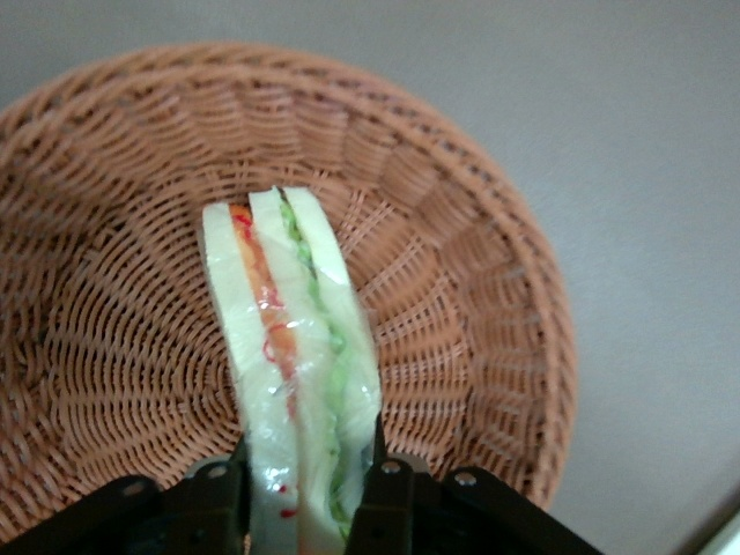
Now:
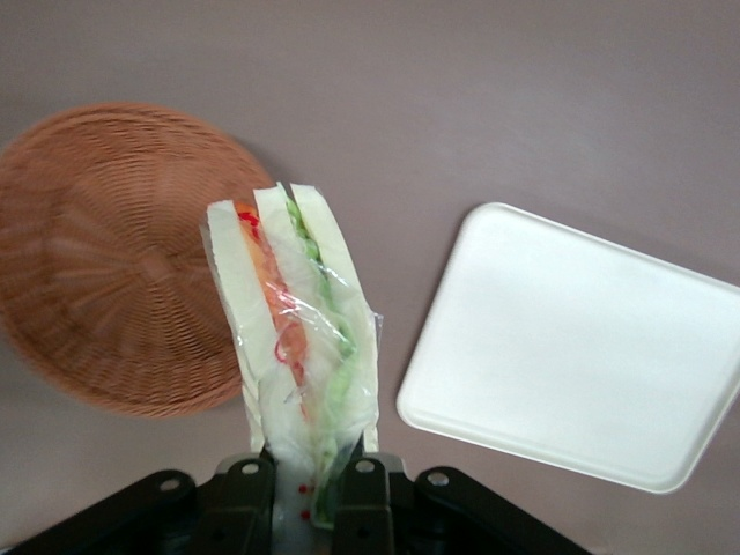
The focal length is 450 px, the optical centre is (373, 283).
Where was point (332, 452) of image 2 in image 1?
moved
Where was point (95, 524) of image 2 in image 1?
on the gripper
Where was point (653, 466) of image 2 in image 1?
out of view
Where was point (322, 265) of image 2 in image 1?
moved
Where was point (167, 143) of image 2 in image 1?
[393, 178]
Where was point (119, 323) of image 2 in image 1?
[144, 457]
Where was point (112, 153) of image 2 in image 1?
[274, 154]
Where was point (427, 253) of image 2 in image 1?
[701, 492]
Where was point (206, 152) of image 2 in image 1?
[476, 225]
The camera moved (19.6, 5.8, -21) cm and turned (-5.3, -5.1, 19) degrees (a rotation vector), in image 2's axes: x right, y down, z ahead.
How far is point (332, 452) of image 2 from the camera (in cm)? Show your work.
In image 1: it moved, so can't triangulate
Depth by eye ≈ 12.2 cm
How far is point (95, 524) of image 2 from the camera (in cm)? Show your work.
In image 1: it moves with the camera, so can't triangulate
Depth by eye ≈ 9.4 cm
